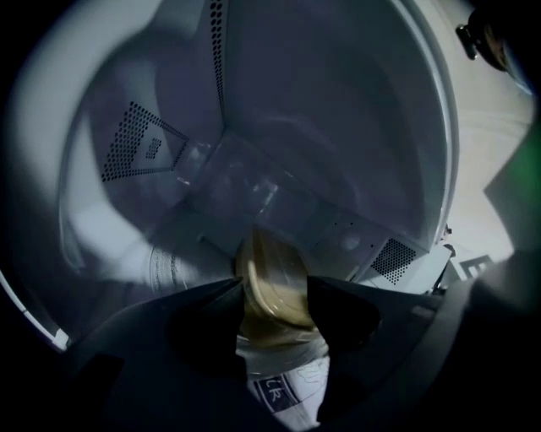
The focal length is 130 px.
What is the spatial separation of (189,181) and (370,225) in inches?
13.19

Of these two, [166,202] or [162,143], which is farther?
[166,202]

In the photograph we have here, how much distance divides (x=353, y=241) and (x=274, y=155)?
0.223m

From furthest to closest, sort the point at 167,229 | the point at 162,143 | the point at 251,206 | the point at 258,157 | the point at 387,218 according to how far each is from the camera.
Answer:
1. the point at 251,206
2. the point at 258,157
3. the point at 387,218
4. the point at 167,229
5. the point at 162,143

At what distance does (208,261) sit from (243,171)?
19.8 cm

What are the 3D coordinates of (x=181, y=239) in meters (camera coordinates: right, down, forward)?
(-0.116, 0.030, 0.142)

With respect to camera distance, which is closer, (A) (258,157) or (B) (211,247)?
(B) (211,247)

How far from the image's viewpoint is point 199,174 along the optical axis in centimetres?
21.8

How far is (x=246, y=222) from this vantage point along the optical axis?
0.972 ft

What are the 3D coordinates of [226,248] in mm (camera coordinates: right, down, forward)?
(-72, 52, 191)

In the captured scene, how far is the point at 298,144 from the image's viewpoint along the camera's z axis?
17.2cm

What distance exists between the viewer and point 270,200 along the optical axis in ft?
0.996

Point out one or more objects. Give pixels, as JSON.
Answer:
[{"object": "clear plastic container", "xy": [273, 278]}]

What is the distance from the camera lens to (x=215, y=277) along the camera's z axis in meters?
0.128

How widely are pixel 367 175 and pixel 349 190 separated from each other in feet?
0.193

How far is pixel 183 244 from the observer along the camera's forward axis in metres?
0.138

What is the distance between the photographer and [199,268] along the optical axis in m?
0.123

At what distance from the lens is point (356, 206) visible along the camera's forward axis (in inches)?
8.24
